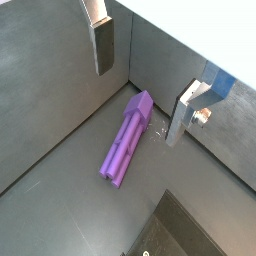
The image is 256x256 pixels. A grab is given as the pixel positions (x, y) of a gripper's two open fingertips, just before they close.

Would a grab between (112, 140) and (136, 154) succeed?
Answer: Yes

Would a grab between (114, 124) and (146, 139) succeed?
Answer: Yes

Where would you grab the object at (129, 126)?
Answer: [[114, 133], [141, 148]]

